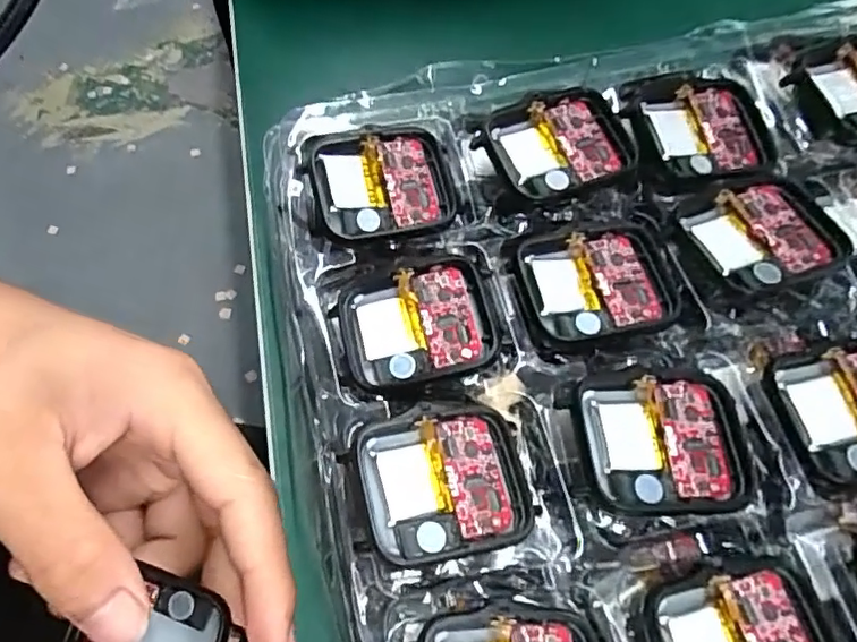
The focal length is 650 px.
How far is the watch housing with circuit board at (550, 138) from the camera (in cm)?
21.2
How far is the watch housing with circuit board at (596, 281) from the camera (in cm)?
19.8
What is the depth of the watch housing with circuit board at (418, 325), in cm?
19.3
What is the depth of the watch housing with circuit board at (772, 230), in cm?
19.6
